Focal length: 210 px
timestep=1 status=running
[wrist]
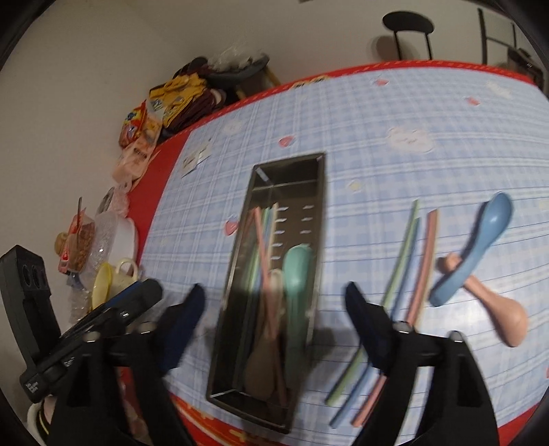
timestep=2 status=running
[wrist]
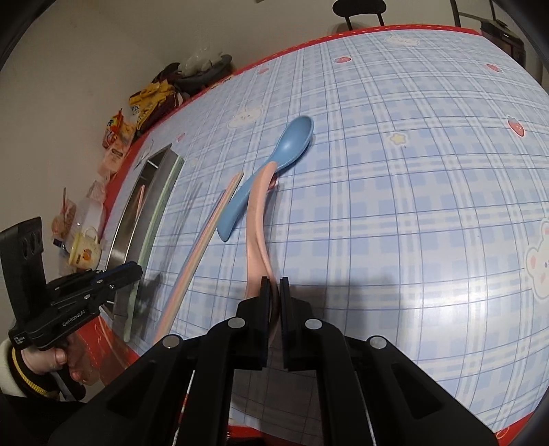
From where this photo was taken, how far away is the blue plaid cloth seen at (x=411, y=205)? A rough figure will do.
Approximately 5 in.
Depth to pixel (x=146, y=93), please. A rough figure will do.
It's 31 in away.
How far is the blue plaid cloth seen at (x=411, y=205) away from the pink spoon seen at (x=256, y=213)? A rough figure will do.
That's roughly 5 in.
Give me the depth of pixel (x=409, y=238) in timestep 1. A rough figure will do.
Its depth is about 7 in.
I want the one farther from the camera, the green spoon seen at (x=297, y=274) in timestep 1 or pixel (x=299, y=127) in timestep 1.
Pixel (x=299, y=127) in timestep 1 sits farther back.
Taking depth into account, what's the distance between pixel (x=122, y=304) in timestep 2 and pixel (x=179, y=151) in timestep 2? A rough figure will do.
About 12 in apart.
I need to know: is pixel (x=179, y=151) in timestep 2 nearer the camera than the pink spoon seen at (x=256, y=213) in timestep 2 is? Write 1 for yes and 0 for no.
0
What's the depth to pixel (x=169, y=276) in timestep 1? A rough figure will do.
Looks like 12 in.
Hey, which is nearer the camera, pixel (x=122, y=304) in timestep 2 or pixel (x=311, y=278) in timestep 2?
Pixel (x=311, y=278) in timestep 2, I think.
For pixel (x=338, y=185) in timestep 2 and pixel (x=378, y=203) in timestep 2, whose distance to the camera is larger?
Pixel (x=338, y=185) in timestep 2 is the farther one.
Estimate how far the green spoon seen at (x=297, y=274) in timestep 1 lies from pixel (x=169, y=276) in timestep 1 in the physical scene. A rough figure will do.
The distance is about 9 in.
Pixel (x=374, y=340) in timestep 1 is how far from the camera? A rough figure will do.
The depth is 3 in.
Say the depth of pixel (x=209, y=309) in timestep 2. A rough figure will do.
Close to 7 in.
